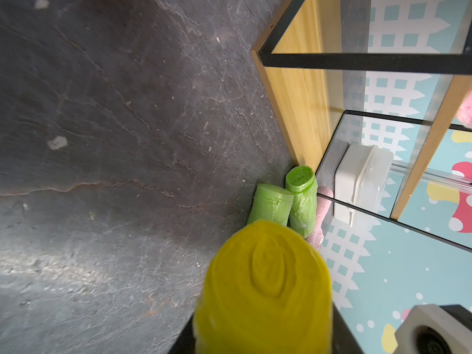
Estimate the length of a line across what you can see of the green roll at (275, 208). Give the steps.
True size: about 4.9 cm
Endpoints: (253, 203), (289, 212)
Apparent size = sqrt((289 - 253)^2 + (212 - 203)^2) = 37 px
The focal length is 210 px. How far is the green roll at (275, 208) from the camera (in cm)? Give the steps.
Distance = focal length * true size / apparent size = 210 * 4.9 / 37 = 27.8 cm
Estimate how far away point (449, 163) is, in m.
0.749
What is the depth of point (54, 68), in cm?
10.4
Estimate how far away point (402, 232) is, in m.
0.768
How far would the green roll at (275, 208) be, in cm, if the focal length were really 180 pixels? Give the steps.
Distance = focal length * true size / apparent size = 180 * 4.9 / 37 = 23.8 cm
